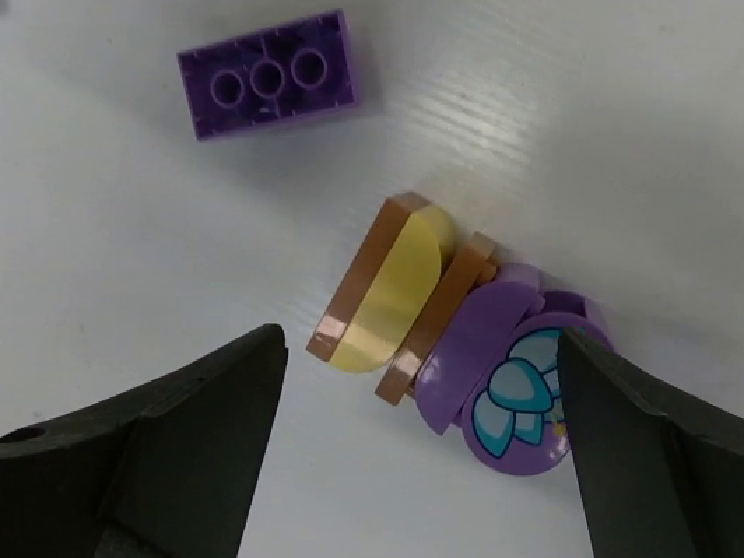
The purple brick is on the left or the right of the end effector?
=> Left for the purple brick.
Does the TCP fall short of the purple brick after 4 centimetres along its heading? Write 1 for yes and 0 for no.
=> 1
